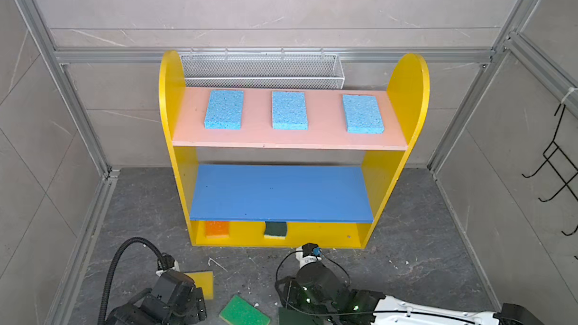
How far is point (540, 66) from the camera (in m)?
0.787
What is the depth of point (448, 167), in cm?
121.3
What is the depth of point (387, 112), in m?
0.779
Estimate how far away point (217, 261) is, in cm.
99.7
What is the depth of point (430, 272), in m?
0.977
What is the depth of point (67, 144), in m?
1.056
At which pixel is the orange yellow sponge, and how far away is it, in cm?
(215, 228), 104.3 cm
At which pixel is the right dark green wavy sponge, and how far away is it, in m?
(272, 228), 1.029 m
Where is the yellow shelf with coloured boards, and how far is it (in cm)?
(322, 164), 126.5 cm
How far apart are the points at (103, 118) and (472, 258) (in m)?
1.219
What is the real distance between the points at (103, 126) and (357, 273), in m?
0.905
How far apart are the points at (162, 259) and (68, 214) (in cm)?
49.0
